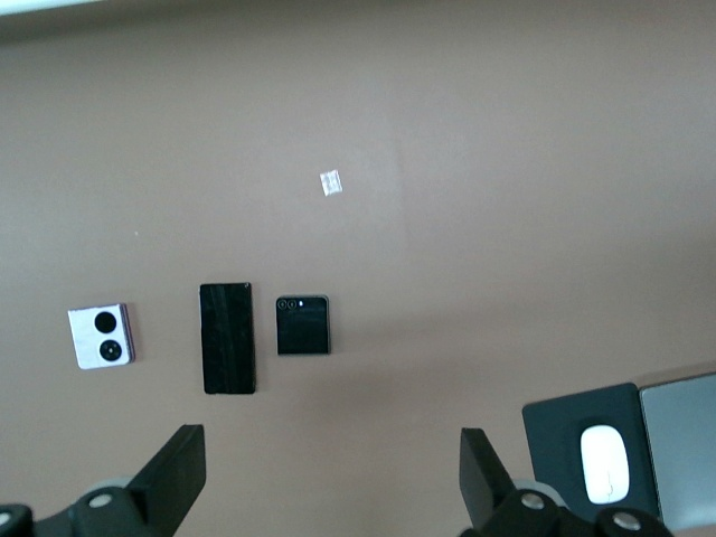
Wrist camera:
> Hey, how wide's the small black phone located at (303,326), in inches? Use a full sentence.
A gripper closing on the small black phone located at (303,326) needs an opening of about 2.9 in.
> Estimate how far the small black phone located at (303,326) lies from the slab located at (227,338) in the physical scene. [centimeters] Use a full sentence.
From the slab located at (227,338) to the small black phone located at (303,326) it is 10.7 cm.
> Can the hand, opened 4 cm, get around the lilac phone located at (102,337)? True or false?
False
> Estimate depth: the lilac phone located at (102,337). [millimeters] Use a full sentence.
The lilac phone located at (102,337) sits 603 mm from the camera.
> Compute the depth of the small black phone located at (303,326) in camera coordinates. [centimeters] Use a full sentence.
Seen from the camera, the small black phone located at (303,326) lies at a depth of 60.2 cm.
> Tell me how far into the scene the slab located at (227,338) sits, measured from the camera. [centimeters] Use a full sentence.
The z-distance from the camera to the slab located at (227,338) is 60.1 cm.
